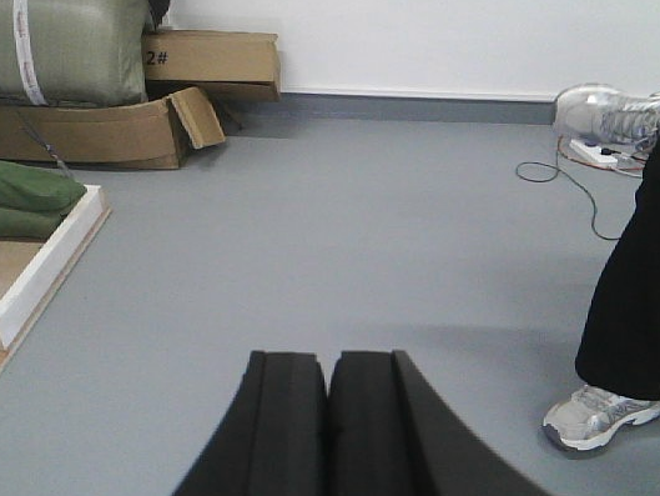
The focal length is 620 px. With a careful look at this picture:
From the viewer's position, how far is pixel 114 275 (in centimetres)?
165.6

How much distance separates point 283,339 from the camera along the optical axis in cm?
145.7

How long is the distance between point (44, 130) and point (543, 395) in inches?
68.85

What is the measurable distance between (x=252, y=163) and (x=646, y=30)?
1.58 meters

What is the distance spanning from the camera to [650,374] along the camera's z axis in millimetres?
1184

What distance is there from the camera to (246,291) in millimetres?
1610

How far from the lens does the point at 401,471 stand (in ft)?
0.32

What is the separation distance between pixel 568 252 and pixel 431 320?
0.54 m

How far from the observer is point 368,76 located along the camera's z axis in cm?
253.5

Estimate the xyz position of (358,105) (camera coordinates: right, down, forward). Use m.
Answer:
(0.121, -0.599, 2.592)

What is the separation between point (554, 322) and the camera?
1531 millimetres

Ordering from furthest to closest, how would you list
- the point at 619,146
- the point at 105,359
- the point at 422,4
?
the point at 422,4, the point at 105,359, the point at 619,146

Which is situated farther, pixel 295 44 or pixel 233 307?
pixel 295 44

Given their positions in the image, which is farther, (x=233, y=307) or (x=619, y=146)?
(x=233, y=307)

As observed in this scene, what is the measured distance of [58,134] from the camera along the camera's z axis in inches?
82.07

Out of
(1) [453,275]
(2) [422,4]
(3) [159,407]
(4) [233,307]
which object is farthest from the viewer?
(2) [422,4]

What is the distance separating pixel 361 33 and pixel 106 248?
51.96 inches

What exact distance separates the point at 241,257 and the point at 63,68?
87.0cm

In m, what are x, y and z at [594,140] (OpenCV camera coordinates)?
(0.483, -0.196, 1.135)

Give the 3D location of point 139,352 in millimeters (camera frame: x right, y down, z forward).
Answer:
(-432, 238, 1411)

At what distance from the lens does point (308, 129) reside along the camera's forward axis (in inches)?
99.22

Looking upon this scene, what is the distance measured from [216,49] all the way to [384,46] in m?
0.67
